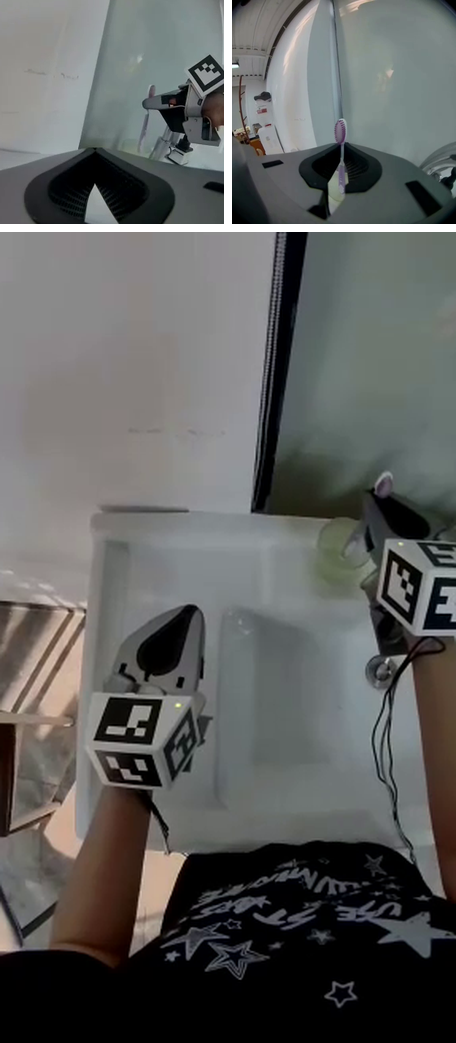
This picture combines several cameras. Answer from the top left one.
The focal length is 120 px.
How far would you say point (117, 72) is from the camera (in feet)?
1.572

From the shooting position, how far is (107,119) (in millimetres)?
513

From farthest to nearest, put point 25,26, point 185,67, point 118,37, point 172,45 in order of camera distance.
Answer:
point 185,67, point 172,45, point 118,37, point 25,26

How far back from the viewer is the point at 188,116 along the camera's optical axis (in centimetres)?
22.3

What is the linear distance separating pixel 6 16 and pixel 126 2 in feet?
1.617

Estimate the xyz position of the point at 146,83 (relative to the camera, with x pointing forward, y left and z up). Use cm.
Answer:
(56.6, -16.4, 13.0)

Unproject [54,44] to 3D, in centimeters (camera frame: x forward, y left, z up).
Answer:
(21.2, 12.0, 14.0)

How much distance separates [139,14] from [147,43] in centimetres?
14.1

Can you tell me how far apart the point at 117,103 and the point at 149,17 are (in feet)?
1.486

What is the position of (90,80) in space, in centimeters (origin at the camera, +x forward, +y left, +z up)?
(27.4, 5.0, 7.3)

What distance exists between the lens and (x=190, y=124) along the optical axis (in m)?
0.231

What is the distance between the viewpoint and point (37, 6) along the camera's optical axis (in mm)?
167

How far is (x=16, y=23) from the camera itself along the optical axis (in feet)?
0.527

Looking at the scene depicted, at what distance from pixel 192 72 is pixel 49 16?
31.5cm

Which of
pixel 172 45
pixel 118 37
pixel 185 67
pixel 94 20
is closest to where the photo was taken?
pixel 94 20

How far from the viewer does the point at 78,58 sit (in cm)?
24.6

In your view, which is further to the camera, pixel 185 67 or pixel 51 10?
pixel 185 67

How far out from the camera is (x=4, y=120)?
208 millimetres

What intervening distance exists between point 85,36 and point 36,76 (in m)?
0.142

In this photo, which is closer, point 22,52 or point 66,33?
point 22,52

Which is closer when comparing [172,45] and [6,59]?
[6,59]

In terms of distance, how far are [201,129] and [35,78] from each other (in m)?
0.345

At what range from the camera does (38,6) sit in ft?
0.554
